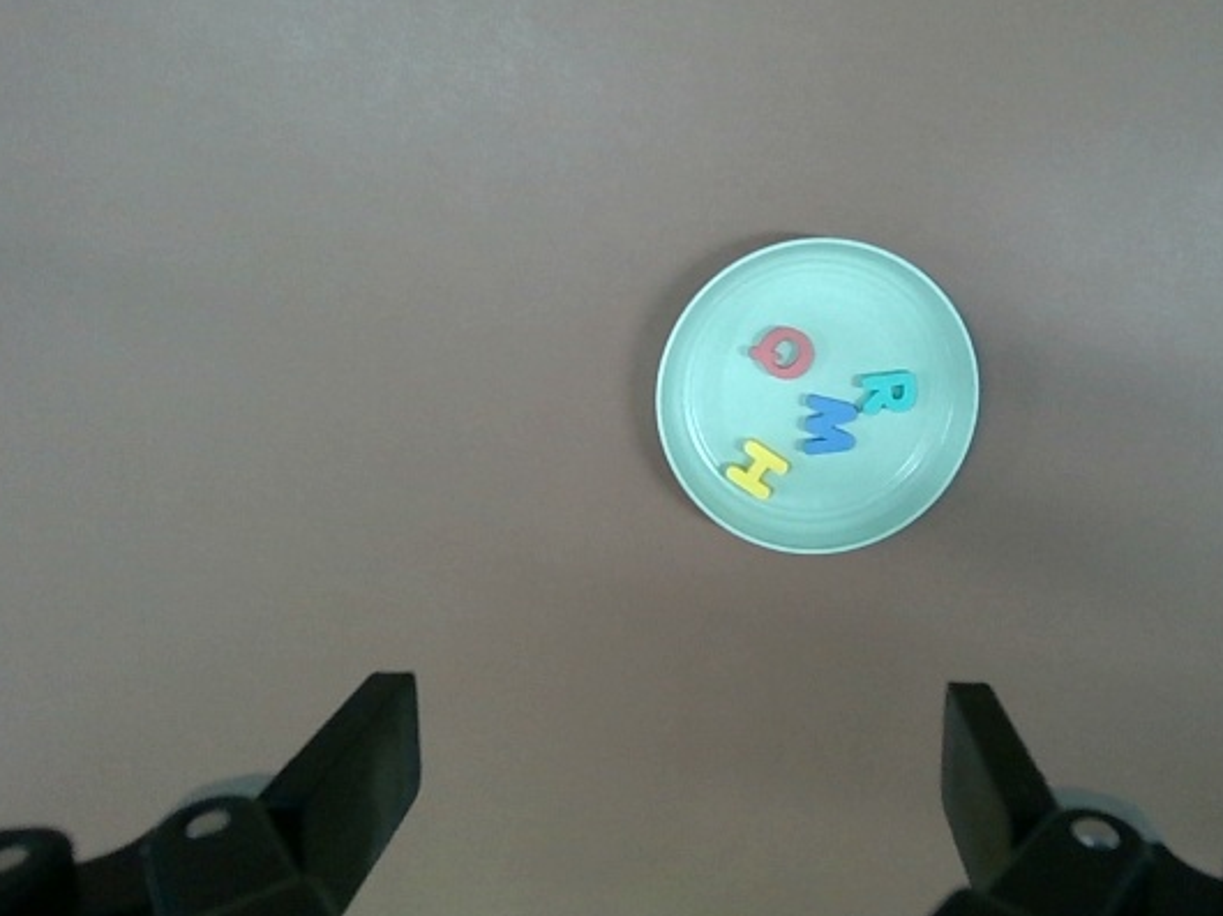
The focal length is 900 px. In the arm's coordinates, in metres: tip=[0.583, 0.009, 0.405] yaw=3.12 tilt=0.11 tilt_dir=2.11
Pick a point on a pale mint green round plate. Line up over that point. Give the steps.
Pale mint green round plate: at (917, 494)
Spot straight below the gripper: (684, 373)
Gap right in the picture ≈ 0.146 m
Gap up in the picture ≈ -0.082 m
Picture right, in the arm's axes = (cos(yaw), sin(yaw)) = (cos(3.12), sin(3.12)) = (-1.000, 0.022)
Picture up, in the arm's axes = (-sin(yaw), cos(yaw)) = (-0.022, -1.000)
Move = gap right × picture right + gap up × picture up = 0.146 × (-1.000, 0.022) + (-0.082) × (-0.022, -1.000) = (-0.144, 0.085) m
New position = tip + move = (0.583, 0.009) + (-0.144, 0.085) = (0.439, 0.094) m
Distance to move = √((-0.144)² + 0.085²) = 0.167 m
Lined up before the move (within 0.02 m)? 0.167 ≥ 0.02, so no
